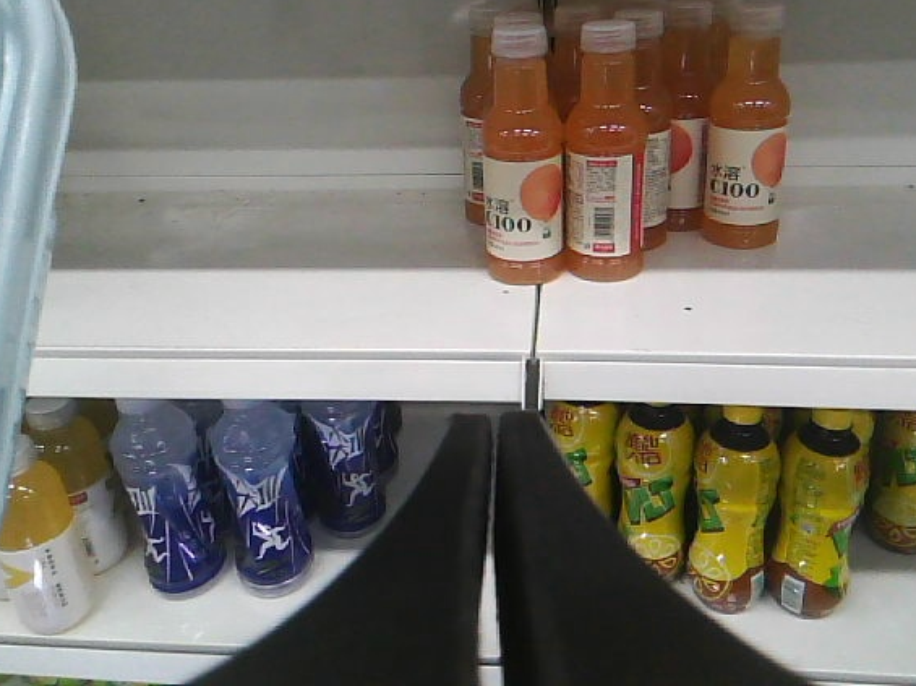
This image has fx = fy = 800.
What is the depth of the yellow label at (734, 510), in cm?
63.3
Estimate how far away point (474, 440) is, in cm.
10.5
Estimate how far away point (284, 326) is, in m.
0.60
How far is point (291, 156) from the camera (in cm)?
86.3
